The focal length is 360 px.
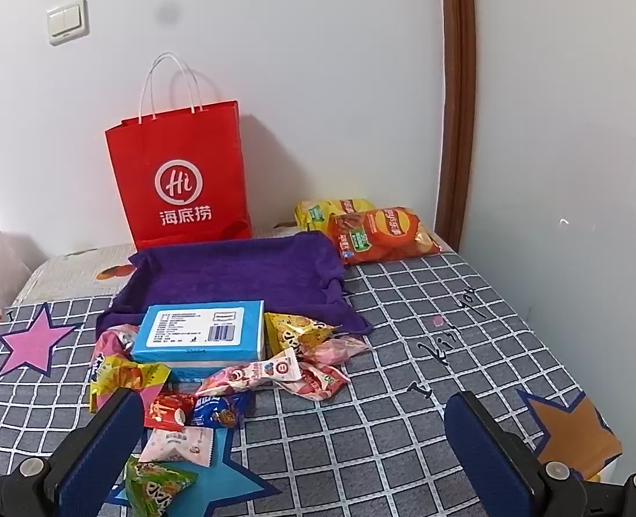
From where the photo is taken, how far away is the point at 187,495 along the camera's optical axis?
0.268 m

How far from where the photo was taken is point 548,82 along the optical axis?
1.552ft

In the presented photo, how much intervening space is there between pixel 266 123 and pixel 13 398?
2.184 ft

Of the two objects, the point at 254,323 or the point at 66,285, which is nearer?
the point at 254,323

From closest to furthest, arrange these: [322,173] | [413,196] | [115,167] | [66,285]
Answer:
[115,167] → [66,285] → [322,173] → [413,196]

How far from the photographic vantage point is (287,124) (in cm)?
69.8

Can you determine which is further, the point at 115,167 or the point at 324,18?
the point at 324,18

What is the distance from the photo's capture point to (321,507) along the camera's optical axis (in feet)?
0.884

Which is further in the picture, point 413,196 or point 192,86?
point 413,196

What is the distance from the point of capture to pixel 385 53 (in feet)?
2.173

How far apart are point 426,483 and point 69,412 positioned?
423mm

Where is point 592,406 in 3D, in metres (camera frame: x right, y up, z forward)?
(0.363, -0.180, 0.333)

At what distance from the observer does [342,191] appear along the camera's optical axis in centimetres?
80.0

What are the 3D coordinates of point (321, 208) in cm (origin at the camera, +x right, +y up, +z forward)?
(0.7, 9.9, 70.8)

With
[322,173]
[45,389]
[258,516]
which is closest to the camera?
[258,516]

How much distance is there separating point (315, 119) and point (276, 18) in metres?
0.233

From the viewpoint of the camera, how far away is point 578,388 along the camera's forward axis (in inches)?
14.29

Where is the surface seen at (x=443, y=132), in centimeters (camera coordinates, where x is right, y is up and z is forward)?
(30.0, 30.2, 78.0)

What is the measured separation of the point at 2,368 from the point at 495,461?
0.638 metres

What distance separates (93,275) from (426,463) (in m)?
0.660

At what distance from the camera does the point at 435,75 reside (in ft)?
2.318

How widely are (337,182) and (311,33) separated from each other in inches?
13.16

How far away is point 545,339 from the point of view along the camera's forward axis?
578 millimetres
